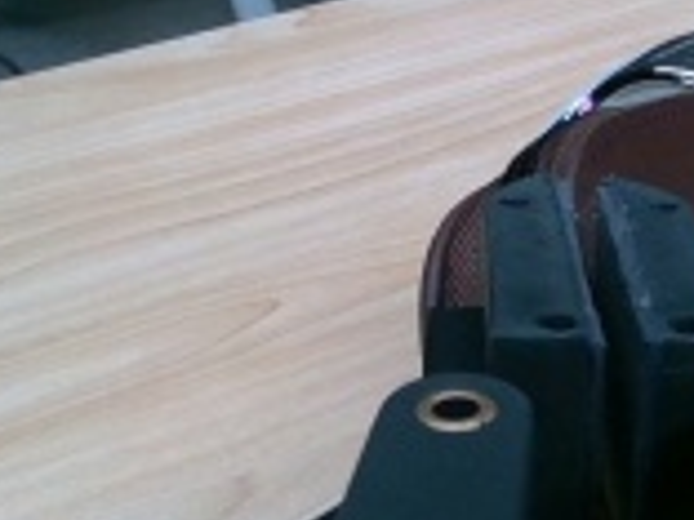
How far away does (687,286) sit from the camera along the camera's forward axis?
80mm

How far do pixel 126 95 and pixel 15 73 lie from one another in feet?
4.506

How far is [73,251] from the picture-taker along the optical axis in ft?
1.150

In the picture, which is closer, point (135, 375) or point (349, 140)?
point (135, 375)

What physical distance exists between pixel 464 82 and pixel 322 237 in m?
0.104

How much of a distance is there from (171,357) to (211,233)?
55 millimetres

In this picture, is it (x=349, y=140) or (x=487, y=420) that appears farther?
(x=349, y=140)

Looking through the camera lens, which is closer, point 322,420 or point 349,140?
point 322,420

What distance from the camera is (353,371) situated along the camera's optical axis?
0.298 metres

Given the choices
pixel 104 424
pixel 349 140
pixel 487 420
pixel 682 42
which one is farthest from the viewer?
pixel 349 140

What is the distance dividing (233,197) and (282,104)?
2.25 inches

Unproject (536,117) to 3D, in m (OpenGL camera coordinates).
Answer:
(0.075, 0.056, -0.374)

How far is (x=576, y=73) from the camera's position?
394 mm

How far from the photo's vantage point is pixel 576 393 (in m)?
0.076

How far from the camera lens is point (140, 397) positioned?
0.301 m

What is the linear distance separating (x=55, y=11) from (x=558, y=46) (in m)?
1.607

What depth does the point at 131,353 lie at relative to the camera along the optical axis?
31.4 cm

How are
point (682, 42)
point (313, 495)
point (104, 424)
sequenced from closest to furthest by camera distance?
point (682, 42) → point (313, 495) → point (104, 424)

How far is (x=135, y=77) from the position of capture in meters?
0.423

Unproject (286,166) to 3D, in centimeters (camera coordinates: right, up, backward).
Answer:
(-2.1, 3.6, -37.0)

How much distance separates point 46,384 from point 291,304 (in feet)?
0.250

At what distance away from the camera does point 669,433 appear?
75 mm

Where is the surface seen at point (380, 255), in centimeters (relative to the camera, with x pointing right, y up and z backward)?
(1.2, 0.2, -33.1)
